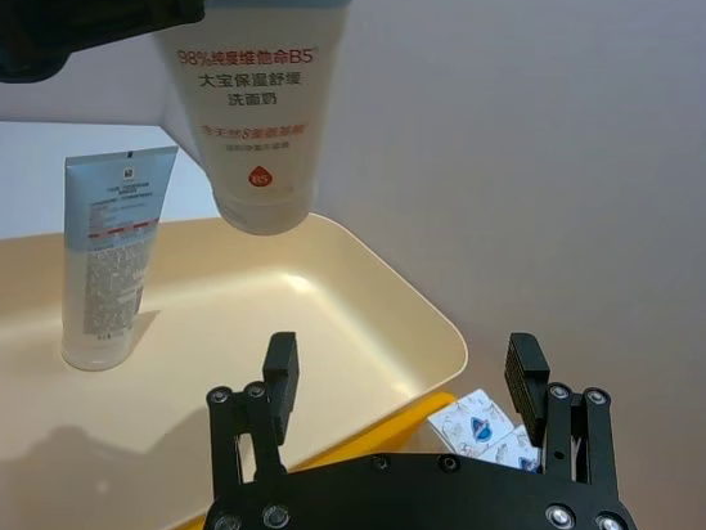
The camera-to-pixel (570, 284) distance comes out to 38cm.
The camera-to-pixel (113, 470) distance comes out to 33cm.
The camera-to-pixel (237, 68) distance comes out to 13cm.
